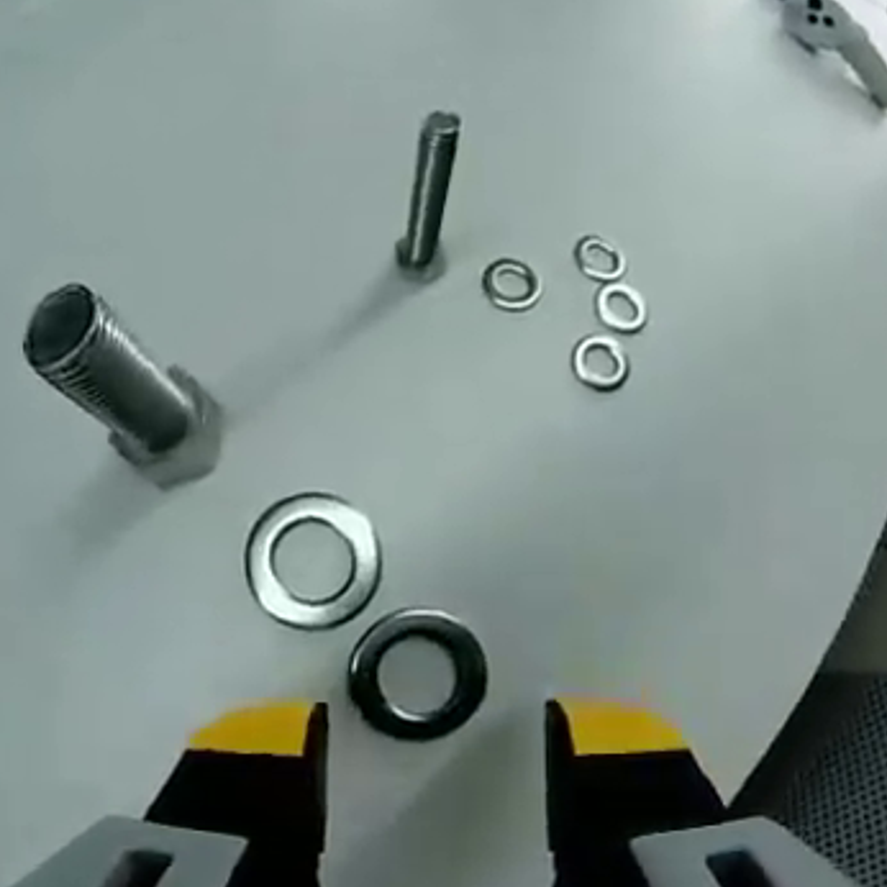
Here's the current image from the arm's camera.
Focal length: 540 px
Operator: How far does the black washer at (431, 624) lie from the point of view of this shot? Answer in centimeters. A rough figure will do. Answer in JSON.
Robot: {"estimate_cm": 14}
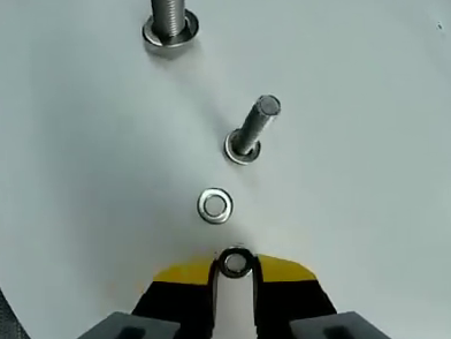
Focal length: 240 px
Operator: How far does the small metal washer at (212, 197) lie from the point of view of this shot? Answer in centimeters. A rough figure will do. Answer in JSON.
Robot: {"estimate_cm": 13}
